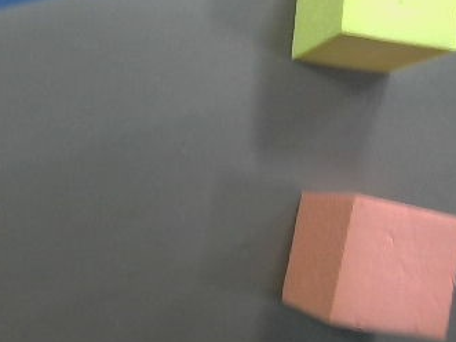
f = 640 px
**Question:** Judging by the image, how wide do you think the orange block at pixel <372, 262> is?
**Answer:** 8.6 cm

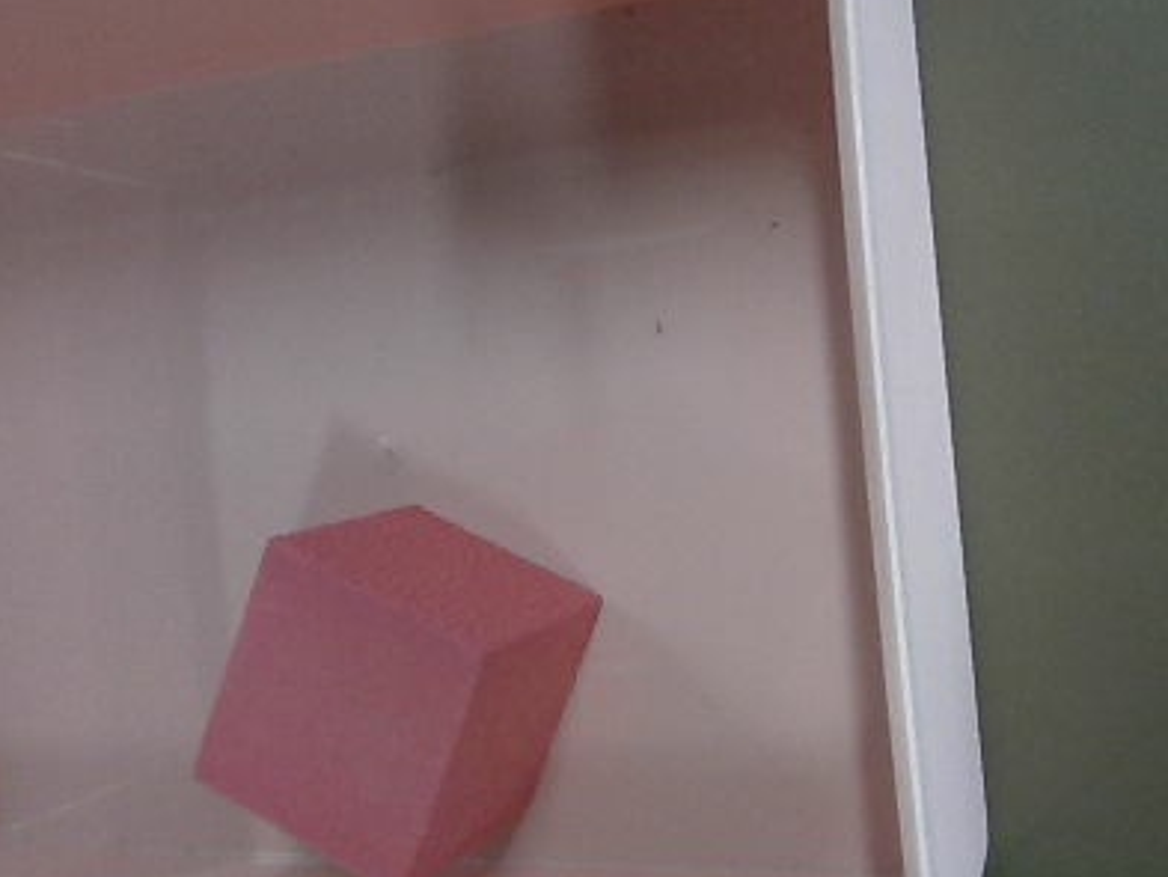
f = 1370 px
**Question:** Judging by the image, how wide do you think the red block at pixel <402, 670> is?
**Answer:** 8.2 cm

